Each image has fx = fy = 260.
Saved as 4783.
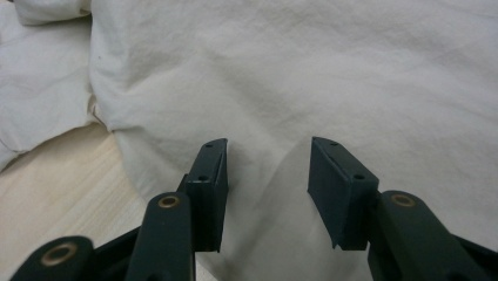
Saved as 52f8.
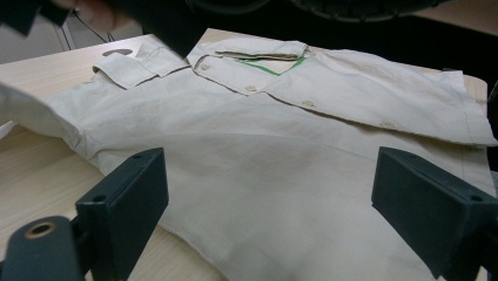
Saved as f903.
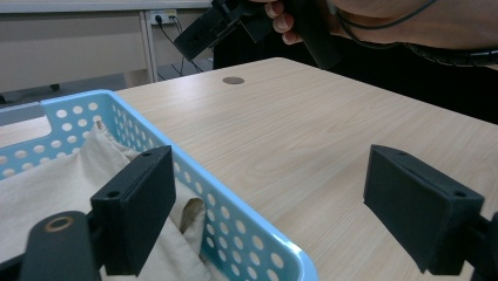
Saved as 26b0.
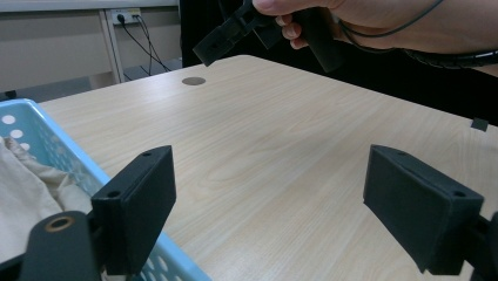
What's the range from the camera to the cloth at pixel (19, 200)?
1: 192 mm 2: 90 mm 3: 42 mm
1
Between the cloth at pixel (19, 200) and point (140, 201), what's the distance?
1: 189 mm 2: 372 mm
1
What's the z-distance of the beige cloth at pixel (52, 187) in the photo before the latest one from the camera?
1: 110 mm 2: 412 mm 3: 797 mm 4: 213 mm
4
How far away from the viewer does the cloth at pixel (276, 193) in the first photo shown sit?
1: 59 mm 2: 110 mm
2
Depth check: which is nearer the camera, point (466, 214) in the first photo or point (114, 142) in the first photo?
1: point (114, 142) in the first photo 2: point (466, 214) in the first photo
2
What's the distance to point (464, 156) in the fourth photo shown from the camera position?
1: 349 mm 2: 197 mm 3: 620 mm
1
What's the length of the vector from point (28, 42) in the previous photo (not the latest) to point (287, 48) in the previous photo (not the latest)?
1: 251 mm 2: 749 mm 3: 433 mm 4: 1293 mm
4
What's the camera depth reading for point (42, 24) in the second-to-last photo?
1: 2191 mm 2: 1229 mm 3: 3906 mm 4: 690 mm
2
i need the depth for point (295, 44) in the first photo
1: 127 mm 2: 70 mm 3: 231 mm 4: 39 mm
1
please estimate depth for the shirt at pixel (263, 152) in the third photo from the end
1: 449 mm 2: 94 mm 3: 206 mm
3
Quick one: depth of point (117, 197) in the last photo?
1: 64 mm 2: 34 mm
1
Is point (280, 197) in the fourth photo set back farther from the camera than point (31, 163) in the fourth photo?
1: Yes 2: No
1
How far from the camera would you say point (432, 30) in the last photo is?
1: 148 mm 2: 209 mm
2
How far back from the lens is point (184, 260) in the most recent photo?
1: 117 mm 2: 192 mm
1
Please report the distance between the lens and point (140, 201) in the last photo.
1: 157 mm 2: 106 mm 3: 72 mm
3
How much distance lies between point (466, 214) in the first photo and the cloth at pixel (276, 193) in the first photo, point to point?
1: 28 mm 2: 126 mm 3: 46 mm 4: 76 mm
4
